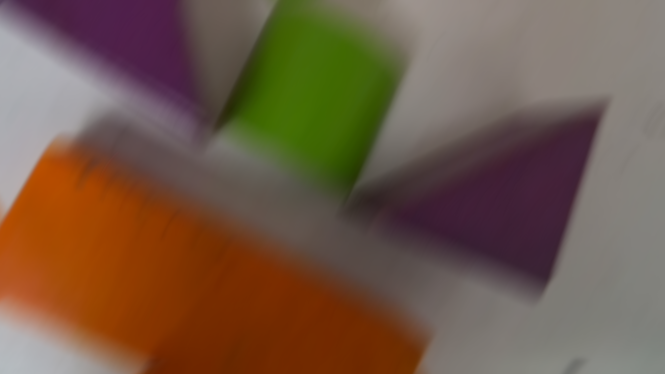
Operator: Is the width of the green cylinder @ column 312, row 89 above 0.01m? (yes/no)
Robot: yes
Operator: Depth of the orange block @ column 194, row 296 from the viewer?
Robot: about 0.095m
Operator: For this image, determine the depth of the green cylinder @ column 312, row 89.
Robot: about 0.099m
